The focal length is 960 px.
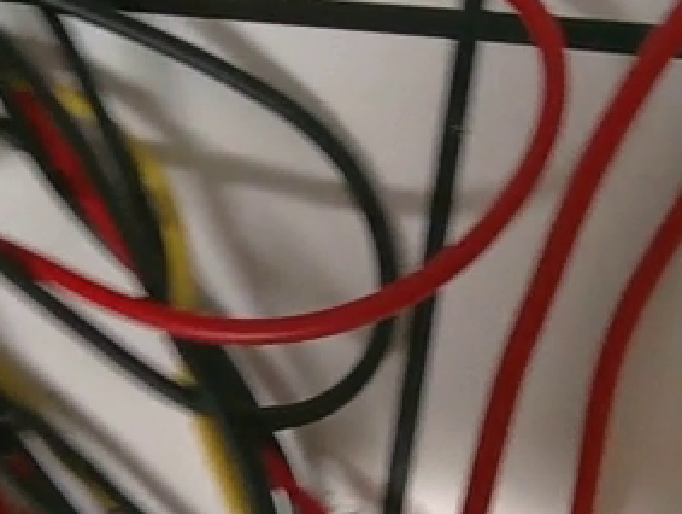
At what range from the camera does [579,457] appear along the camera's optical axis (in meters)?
0.123

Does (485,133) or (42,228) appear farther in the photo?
(42,228)

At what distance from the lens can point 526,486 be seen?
128mm

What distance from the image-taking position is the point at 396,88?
0.134 meters

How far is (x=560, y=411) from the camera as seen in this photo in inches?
4.94

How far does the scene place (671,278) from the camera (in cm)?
12.0

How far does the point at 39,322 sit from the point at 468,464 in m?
0.077

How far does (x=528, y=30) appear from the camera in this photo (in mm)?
124

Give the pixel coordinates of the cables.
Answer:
(54,293)

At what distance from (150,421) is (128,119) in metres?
0.048

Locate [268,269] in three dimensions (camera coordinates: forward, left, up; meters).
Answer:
(0.143, 0.011, -0.002)

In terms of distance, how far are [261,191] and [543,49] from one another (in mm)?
46

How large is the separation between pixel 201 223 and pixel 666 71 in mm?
70

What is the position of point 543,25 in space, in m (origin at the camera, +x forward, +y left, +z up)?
(0.123, -0.026, 0.029)

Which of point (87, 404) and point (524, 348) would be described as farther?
point (87, 404)

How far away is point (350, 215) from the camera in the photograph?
0.137m

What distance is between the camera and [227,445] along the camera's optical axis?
132 mm
